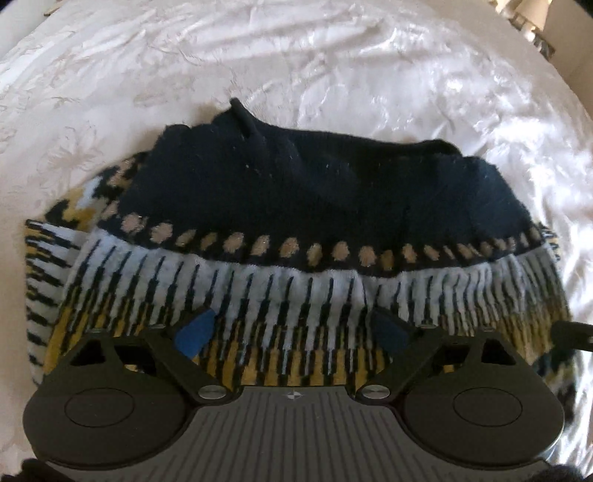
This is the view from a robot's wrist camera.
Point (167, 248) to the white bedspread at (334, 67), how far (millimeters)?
about 227 millimeters
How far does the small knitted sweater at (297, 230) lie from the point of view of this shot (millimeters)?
about 146 millimeters
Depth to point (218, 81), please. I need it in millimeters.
about 197 millimeters
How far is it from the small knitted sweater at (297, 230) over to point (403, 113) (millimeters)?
about 163 millimeters
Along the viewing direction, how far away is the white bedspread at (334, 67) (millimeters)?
about 227 millimeters
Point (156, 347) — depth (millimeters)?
about 78 millimeters
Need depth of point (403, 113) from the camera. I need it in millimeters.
about 214 millimeters
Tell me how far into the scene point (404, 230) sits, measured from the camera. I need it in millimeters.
about 155 millimeters
